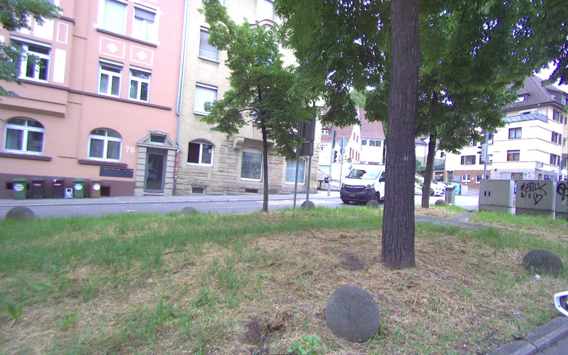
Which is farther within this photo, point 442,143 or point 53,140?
point 53,140

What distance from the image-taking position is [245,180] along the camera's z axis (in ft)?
62.1

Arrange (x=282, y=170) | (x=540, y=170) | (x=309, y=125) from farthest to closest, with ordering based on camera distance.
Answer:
(x=540, y=170) > (x=282, y=170) > (x=309, y=125)

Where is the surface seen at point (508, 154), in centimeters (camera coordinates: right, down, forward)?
(3184, -341, 4180)

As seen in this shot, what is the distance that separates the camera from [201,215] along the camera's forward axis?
683 centimetres

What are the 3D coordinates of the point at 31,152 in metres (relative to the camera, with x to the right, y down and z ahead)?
(-11.89, -1.20, 13.57)

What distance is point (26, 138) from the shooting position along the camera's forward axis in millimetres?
16756

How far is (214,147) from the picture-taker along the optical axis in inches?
706

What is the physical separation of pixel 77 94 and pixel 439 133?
54.3 feet

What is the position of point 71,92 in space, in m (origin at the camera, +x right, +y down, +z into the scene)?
(-10.56, -4.12, 14.32)

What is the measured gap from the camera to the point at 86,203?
12.1m

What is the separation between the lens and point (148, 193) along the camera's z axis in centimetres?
1588

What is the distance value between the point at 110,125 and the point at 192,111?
4295mm

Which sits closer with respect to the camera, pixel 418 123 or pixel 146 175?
pixel 418 123

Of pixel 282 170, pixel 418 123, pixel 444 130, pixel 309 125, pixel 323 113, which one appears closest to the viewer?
pixel 323 113

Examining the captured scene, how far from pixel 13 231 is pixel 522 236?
9916 millimetres

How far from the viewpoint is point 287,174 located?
2121 centimetres

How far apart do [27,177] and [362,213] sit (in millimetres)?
15032

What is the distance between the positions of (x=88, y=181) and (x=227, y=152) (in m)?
7.45

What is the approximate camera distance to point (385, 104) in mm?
4200

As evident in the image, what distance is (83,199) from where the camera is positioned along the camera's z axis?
12.8 metres

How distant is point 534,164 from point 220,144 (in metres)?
42.6

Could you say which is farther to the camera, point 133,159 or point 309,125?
point 133,159
